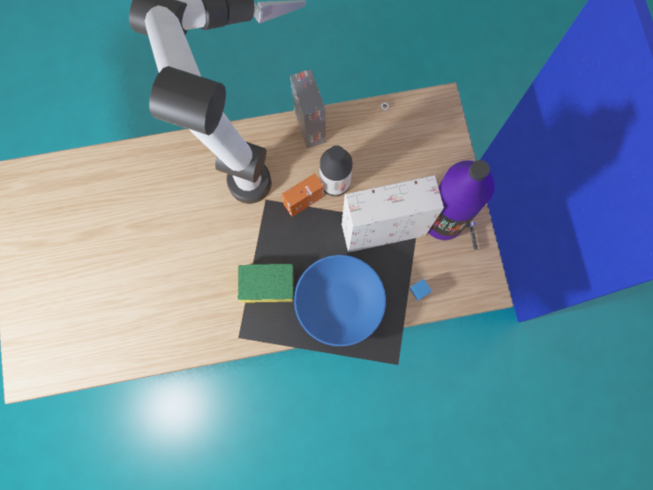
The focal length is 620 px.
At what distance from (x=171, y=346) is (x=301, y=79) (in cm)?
58.0

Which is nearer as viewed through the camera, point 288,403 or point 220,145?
point 220,145

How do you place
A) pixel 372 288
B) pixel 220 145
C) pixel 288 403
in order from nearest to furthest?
pixel 220 145, pixel 372 288, pixel 288 403

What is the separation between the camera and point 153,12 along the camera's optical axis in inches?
38.64

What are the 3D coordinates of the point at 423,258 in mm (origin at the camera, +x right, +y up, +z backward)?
(199, -27, -1266)

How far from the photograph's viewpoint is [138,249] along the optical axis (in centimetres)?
127.0

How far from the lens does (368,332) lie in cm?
119.2

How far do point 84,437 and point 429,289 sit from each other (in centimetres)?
117.4

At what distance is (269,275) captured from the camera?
4.003 feet

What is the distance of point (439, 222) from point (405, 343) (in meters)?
0.760

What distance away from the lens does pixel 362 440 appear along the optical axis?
1797 millimetres

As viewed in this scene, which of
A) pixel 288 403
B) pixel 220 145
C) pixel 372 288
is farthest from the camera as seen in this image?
pixel 288 403

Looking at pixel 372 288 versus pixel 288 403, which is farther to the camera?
pixel 288 403

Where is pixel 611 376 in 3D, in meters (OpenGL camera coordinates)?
(0.851, -0.393, -1.838)

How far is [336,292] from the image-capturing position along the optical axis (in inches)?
49.05

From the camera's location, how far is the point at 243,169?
113.2cm

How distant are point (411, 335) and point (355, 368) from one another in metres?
0.197

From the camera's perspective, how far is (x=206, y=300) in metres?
1.247

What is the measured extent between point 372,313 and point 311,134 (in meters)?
0.382

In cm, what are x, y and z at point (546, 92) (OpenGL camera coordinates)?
(49.7, 34.4, -138.9)

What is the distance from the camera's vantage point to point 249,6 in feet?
3.553

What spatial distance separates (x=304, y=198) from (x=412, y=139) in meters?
0.284
